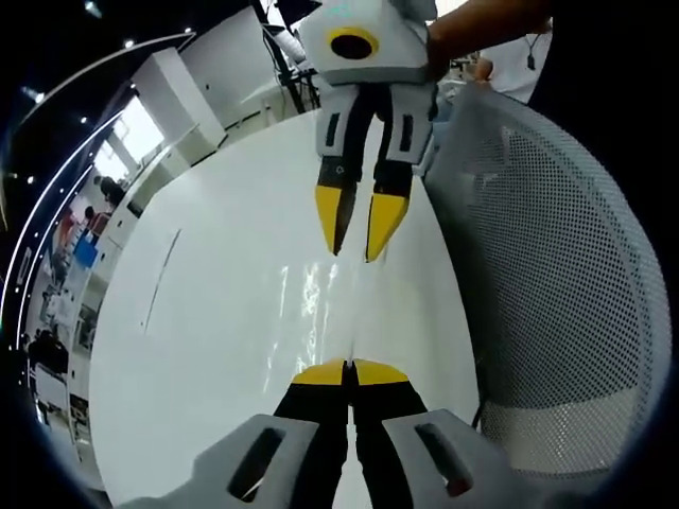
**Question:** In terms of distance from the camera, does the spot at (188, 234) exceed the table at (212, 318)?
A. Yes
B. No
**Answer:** A. Yes

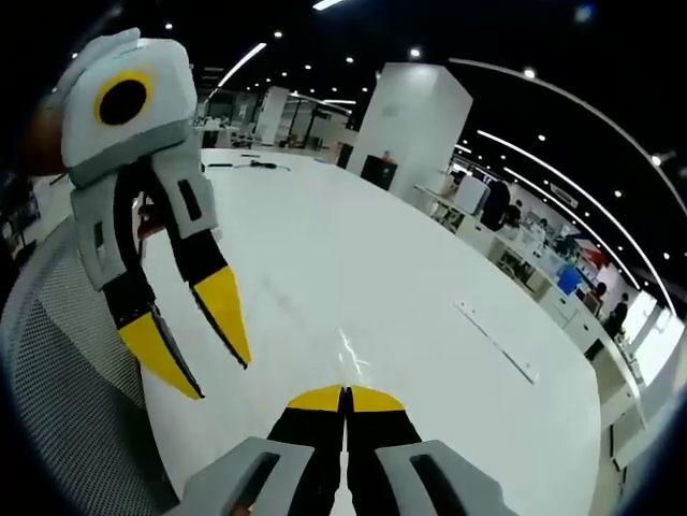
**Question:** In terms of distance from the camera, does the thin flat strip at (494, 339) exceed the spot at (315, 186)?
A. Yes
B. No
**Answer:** B. No

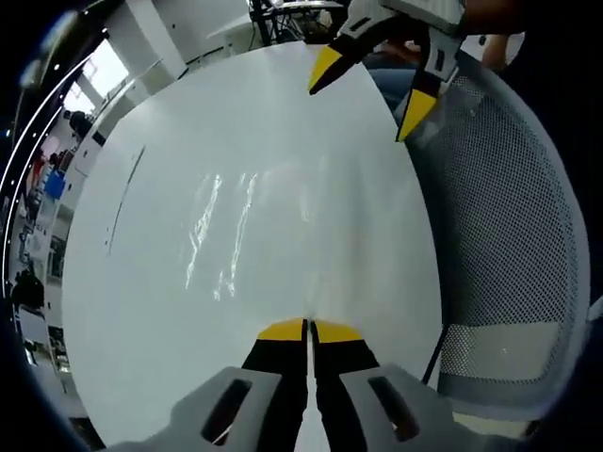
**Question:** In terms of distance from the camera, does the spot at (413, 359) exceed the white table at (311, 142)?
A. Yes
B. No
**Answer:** B. No

